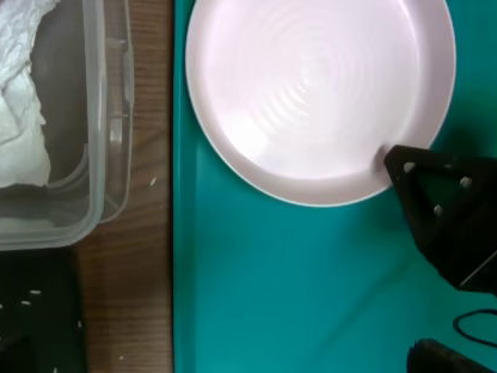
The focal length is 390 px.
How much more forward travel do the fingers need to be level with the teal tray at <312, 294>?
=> about 17.2 centimeters
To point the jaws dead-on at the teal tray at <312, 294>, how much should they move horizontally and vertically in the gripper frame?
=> right 6.8 centimeters, down 11.4 centimeters
